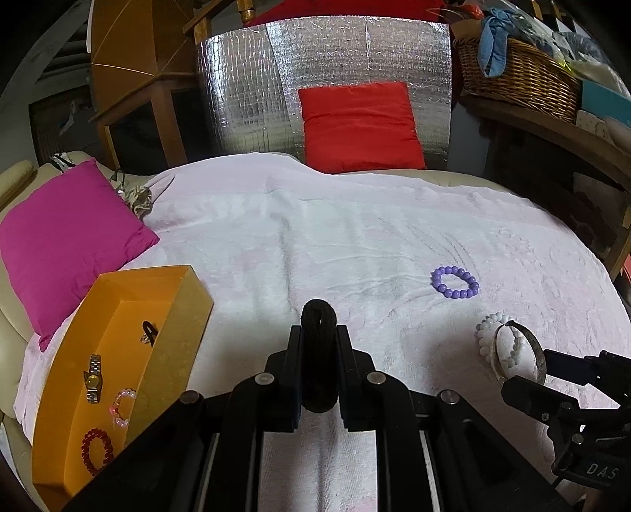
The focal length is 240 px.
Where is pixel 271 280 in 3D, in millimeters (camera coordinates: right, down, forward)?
(-54, 13, 300)

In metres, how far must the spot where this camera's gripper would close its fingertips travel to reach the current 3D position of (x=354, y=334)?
0.106

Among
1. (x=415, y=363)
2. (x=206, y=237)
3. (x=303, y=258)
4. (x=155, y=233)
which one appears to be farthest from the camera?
(x=155, y=233)

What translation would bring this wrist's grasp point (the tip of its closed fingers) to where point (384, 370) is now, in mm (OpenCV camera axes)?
(61, 52, 63)

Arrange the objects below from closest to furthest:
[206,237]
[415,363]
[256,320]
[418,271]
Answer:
[415,363] → [256,320] → [418,271] → [206,237]

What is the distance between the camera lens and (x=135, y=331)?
248 millimetres

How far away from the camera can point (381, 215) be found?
1.282 feet

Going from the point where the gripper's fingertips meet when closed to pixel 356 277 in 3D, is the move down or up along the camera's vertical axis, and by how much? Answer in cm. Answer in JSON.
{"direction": "up", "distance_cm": 2.7}

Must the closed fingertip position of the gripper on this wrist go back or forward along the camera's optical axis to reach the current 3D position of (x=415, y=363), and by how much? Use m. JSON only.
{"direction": "forward", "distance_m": 0.062}

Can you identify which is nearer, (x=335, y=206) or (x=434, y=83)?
(x=335, y=206)

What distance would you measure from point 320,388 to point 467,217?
405 millimetres

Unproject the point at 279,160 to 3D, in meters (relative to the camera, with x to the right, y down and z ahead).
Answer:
(-0.093, -0.287, 0.579)

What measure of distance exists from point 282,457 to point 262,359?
0.318ft

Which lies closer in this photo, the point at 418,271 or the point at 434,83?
the point at 418,271

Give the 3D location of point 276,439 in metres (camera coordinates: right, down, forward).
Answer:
(-0.031, 0.135, 0.157)

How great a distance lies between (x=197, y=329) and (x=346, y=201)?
0.346 m

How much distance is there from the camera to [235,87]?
72.3cm

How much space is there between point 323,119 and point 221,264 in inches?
25.69

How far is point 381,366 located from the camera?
7.73 inches

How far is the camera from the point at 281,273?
1.012 ft

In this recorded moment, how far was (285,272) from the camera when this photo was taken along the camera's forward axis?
30.7 cm

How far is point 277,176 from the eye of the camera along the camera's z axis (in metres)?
0.516

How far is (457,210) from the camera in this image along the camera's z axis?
0.387 metres

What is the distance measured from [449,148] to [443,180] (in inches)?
17.93

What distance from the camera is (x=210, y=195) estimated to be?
518 mm

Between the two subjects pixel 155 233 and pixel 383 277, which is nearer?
pixel 383 277

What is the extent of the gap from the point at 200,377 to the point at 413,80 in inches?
41.98
